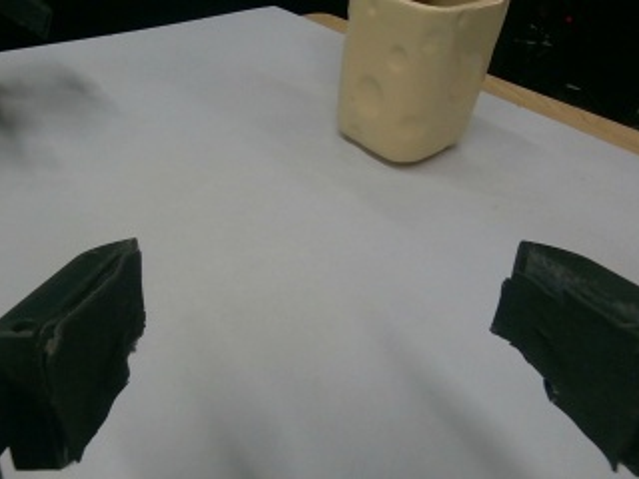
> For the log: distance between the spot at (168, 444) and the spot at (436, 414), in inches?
4.4 inches
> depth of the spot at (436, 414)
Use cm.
18.9 centimeters
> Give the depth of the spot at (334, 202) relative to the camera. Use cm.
29.2 centimeters
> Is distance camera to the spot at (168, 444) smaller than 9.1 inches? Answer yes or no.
yes
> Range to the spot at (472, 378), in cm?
20.3 centimeters
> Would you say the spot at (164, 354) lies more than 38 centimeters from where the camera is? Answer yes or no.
no
